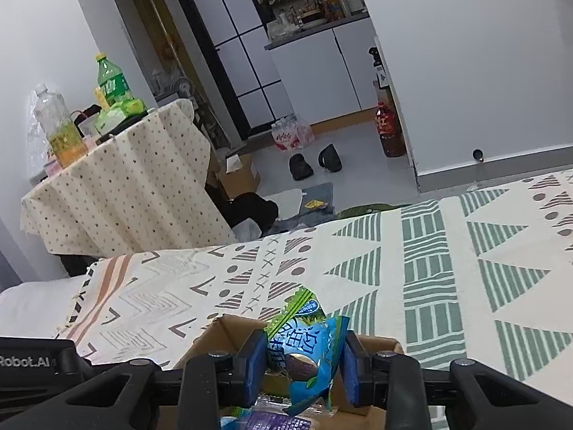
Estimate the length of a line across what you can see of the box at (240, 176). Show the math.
Physical size ≈ 22.1 cm
Endpoints: (222, 185), (256, 170)
Size in pixels = √((256 - 222)² + (185 - 170)²) = 37 px
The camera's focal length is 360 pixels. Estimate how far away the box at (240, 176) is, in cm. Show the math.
Depth = focal length · physical size / size in pixels = 360 · 22.1 / 37 = 215.0 cm
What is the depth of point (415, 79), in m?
1.197
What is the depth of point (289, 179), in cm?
208.4
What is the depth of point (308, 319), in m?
0.139
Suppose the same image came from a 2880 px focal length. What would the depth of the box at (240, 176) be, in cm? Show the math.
Depth = focal length · physical size / size in pixels = 2880 · 22.1 / 37 = 1720.2 cm
